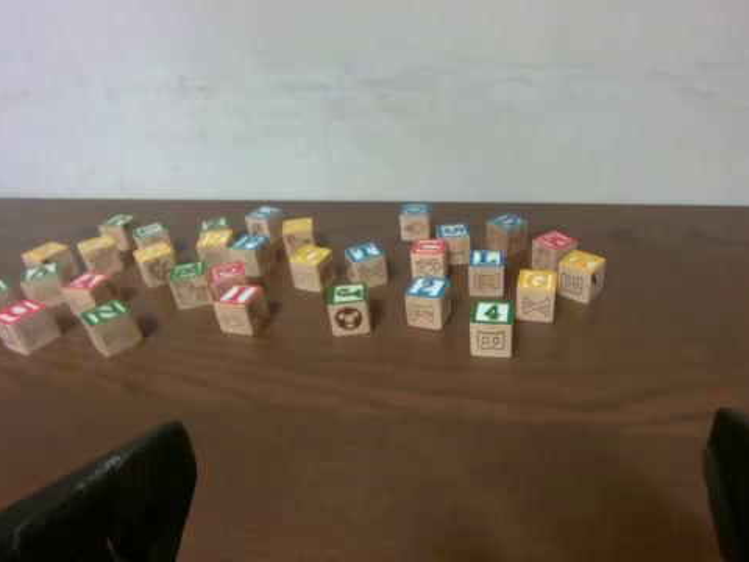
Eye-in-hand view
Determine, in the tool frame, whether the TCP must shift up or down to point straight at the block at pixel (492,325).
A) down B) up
A) down
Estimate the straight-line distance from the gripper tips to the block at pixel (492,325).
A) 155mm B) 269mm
B) 269mm
